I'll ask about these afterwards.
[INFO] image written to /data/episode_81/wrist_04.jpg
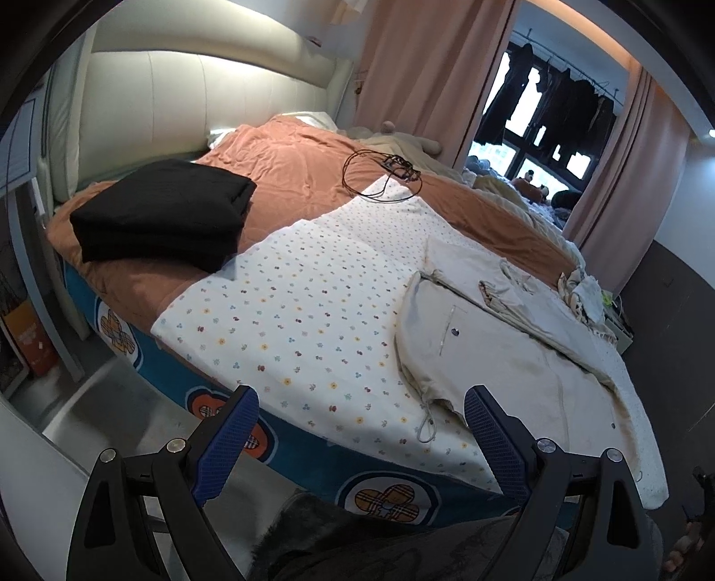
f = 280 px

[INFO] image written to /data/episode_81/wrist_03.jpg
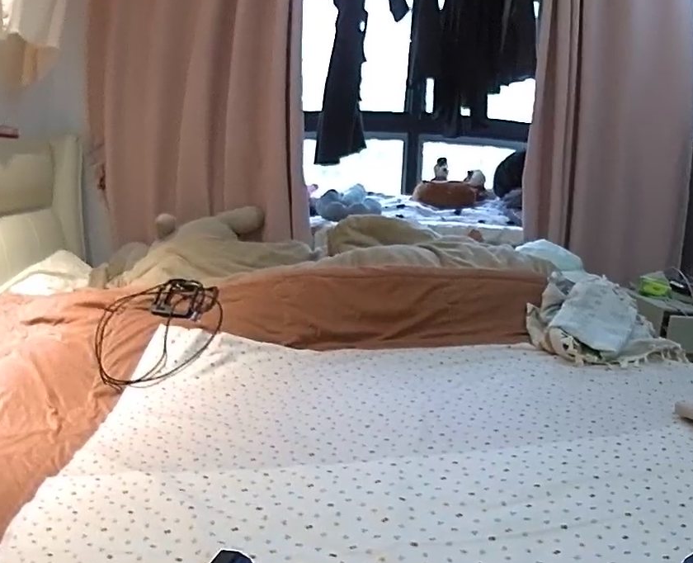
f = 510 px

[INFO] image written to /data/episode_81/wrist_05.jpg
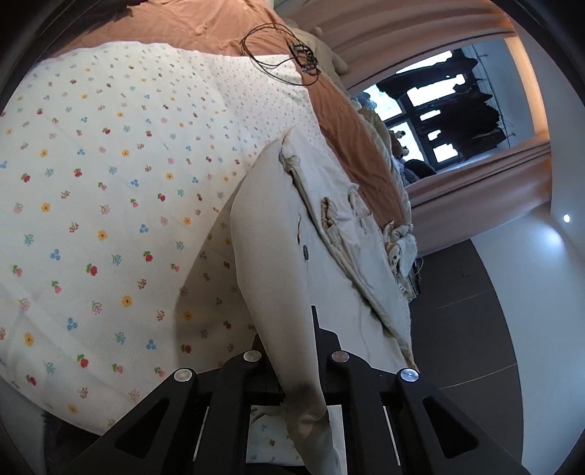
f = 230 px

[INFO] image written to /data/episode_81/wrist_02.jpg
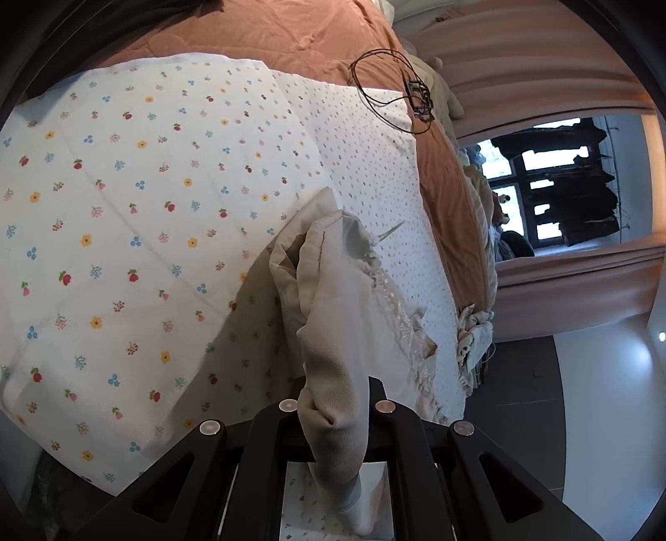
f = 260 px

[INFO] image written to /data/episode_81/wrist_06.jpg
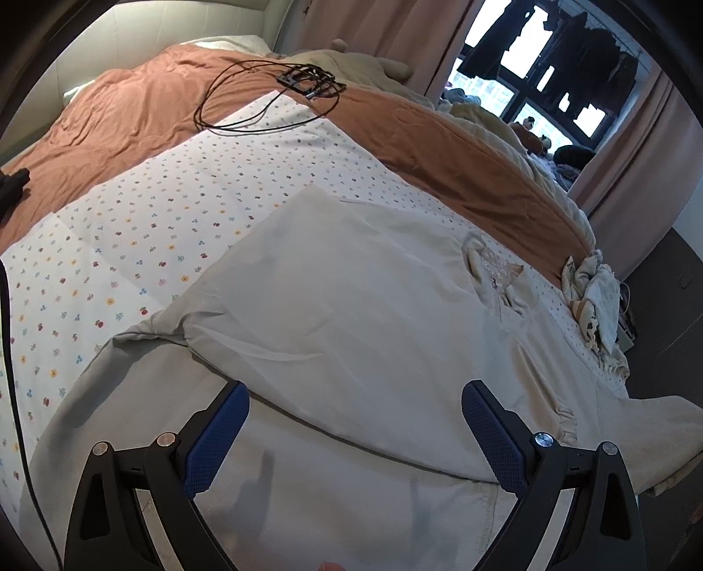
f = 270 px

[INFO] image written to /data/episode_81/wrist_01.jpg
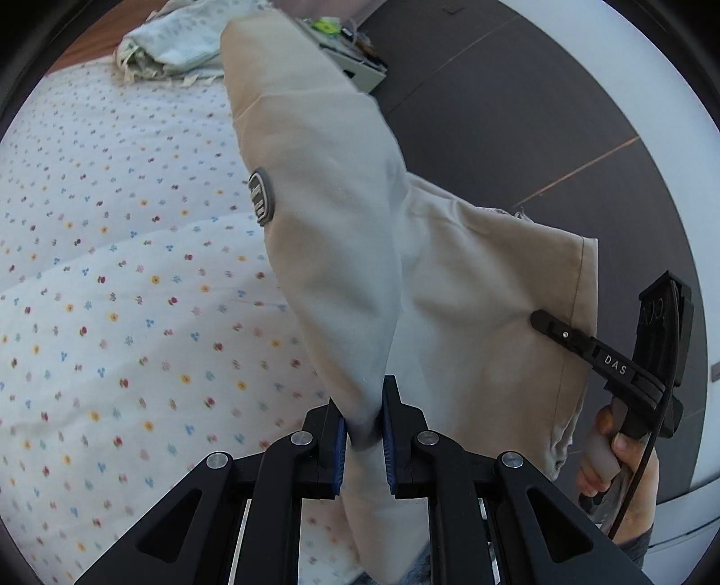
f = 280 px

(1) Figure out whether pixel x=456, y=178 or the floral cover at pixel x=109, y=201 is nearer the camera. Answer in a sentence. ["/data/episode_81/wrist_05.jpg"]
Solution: The nearer one is the floral cover at pixel x=109, y=201.
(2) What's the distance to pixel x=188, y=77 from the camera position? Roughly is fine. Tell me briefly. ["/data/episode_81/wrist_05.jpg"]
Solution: Roughly 0.22 m.
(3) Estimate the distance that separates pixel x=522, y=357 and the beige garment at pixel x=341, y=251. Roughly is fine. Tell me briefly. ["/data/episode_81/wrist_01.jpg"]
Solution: 0.19 m
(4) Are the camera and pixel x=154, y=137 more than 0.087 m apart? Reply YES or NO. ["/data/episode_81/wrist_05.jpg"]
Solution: YES.
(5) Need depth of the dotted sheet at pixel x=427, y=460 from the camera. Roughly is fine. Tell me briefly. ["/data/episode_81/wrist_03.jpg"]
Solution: About 0.61 m.
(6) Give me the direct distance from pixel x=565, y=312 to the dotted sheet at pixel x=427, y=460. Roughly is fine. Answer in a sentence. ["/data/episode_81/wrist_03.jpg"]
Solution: The distance is about 0.65 m.
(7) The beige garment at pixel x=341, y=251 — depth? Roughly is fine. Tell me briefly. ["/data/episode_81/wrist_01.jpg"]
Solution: Roughly 0.10 m from the viewpoint.
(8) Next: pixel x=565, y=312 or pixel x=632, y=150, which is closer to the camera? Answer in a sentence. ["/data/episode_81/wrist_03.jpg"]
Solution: Pixel x=565, y=312 is closer to the camera.
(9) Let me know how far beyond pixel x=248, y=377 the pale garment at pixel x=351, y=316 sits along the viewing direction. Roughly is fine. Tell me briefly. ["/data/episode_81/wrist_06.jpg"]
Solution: Around 0.07 m, I think.
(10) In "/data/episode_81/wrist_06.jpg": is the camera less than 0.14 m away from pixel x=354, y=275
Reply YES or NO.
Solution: NO.
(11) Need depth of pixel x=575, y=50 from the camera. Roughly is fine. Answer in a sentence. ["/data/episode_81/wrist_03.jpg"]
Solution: I'd estimate 1.75 m.
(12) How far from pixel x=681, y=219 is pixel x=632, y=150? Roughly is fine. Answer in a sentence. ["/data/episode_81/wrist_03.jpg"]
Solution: My estimate is 0.40 m.
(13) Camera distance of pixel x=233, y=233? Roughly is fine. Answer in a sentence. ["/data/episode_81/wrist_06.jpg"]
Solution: Its depth is about 0.26 m.
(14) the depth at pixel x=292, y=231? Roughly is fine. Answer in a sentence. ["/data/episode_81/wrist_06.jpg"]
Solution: I'd say 0.28 m.
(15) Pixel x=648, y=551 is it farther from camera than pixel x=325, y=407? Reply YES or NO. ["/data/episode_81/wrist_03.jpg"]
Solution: NO.
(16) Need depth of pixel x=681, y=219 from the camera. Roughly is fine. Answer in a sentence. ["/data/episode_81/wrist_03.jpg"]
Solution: Pixel x=681, y=219 sits about 1.91 m away.
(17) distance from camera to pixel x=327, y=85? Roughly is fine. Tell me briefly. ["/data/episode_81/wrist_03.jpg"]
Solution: Maybe 2.26 m.
